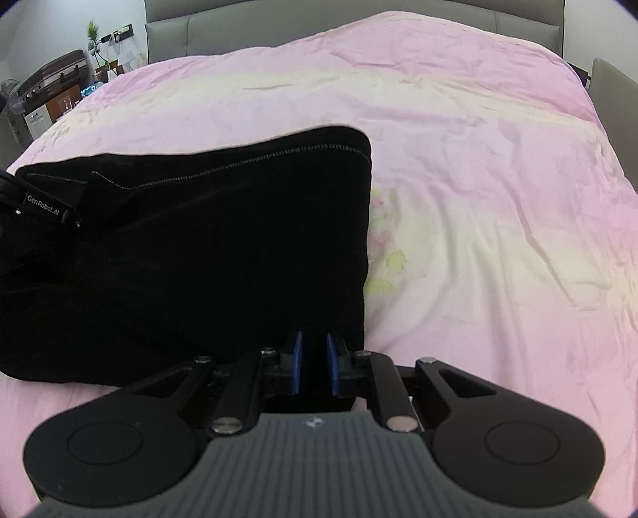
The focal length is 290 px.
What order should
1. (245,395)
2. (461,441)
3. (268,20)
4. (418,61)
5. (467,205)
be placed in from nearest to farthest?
(461,441), (245,395), (467,205), (418,61), (268,20)

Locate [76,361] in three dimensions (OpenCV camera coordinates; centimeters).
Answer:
(-15.7, 6.1, 14.0)

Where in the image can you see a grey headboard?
[359,15]

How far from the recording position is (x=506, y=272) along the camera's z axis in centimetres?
18.7

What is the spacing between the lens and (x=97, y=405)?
0.05m

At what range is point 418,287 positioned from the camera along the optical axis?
183mm

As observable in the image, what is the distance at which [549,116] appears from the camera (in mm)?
389

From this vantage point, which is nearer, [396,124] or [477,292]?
[477,292]

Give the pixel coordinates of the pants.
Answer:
[219,238]

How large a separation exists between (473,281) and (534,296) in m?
0.05

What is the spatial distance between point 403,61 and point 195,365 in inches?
29.71

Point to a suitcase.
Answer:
[52,75]

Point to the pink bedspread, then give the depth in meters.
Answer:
(479, 199), 0.244 meters

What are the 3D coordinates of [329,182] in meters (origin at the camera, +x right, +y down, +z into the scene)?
(0.009, -0.057, 0.188)

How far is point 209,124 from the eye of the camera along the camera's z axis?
0.40 meters

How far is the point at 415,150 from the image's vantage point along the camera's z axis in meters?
0.31

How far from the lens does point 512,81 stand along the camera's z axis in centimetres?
47.2

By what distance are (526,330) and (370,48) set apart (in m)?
0.76

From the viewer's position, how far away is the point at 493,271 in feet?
0.62

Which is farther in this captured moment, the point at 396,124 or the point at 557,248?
the point at 396,124

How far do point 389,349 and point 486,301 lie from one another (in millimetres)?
76
